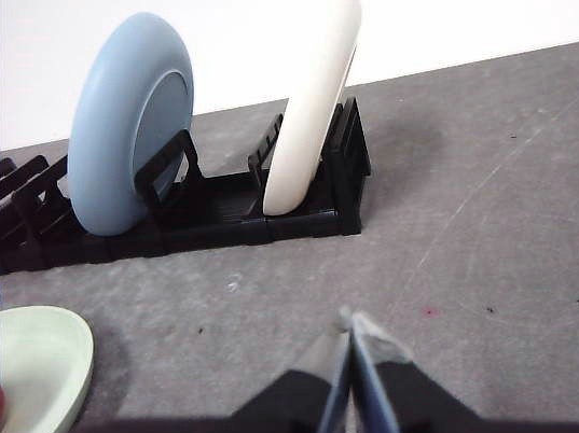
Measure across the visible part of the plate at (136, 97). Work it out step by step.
True span ≈ 17.5 cm
Edges: (79, 219), (174, 29)
Span in pixels = √((174 - 79)² + (219 - 29)²) = 212 px
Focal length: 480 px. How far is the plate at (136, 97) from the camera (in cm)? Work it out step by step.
Distance = focal length · true span / span in pixels = 480 · 17.5 / 212 = 39.6 cm
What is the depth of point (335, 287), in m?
0.350
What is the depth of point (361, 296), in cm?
33.4
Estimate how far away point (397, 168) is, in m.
0.484
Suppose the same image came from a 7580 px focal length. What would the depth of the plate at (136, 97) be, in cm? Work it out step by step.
Distance = focal length · true span / span in pixels = 7580 · 17.5 / 212 = 625.7 cm
